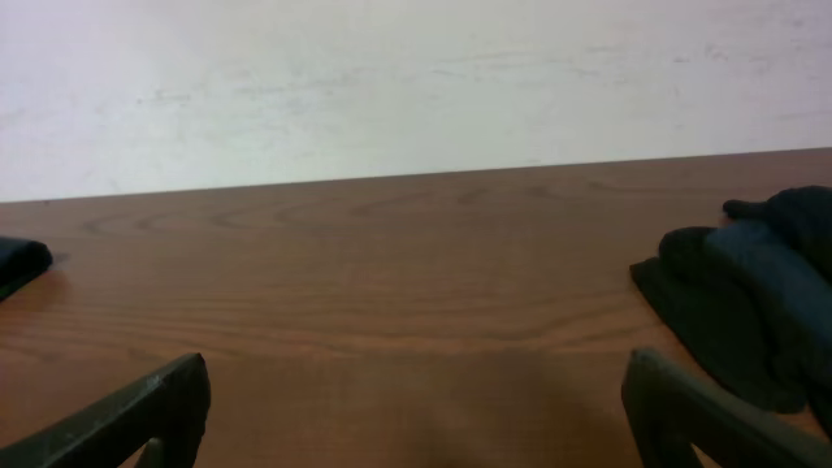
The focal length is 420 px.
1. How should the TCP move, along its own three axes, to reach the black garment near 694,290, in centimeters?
Move 22.0 cm right, 10.6 cm down and 20.9 cm forward.
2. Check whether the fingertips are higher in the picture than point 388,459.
Yes.
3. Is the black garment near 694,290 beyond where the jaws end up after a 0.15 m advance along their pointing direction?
yes
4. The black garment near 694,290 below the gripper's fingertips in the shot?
No.
